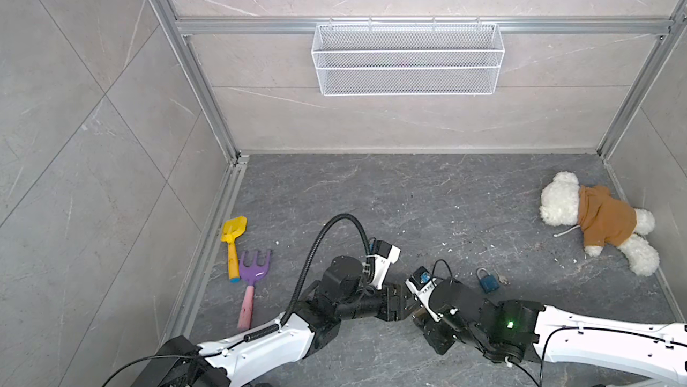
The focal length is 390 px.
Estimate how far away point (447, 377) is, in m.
0.82
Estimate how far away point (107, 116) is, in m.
0.74
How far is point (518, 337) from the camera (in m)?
0.55
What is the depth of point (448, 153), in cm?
123.3
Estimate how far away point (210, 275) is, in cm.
96.8
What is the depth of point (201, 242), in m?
1.09
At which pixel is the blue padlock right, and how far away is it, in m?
(490, 283), 0.945 m
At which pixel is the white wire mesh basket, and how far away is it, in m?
(473, 68), 1.013 m
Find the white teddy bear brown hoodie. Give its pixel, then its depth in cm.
(603, 219), 97.8 cm
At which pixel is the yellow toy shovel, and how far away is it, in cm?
(234, 228), 103.3 cm
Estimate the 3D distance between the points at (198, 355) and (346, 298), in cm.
26.2
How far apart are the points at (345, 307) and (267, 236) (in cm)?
43.5
